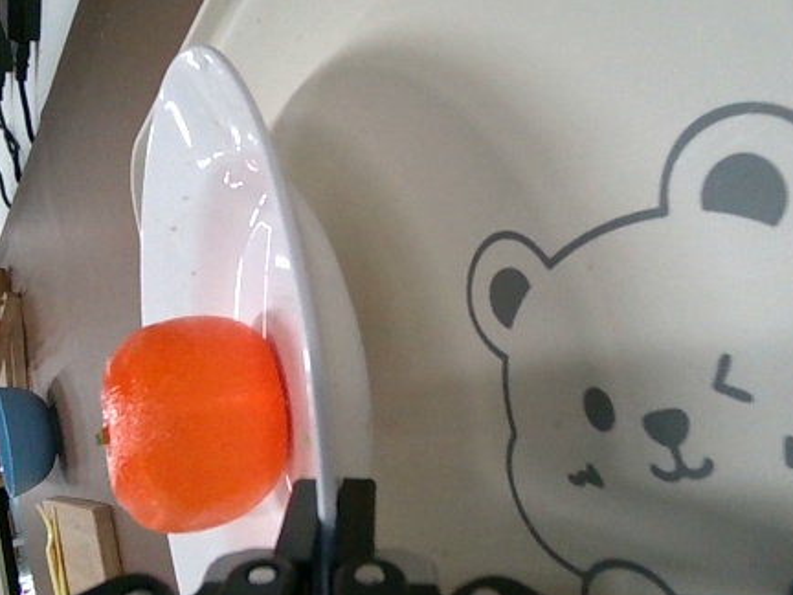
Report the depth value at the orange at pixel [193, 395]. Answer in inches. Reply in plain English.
The orange at pixel [193, 395] sits 9.1 in from the camera.
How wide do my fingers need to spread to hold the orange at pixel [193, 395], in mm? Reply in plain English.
In reality, the orange at pixel [193, 395] is 60 mm wide.
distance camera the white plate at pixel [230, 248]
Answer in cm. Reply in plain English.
The camera is separated from the white plate at pixel [230, 248] by 27.2 cm.
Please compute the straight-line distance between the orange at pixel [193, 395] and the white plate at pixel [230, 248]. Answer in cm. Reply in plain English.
Measured in 3D, the distance from the orange at pixel [193, 395] to the white plate at pixel [230, 248] is 6.4 cm.
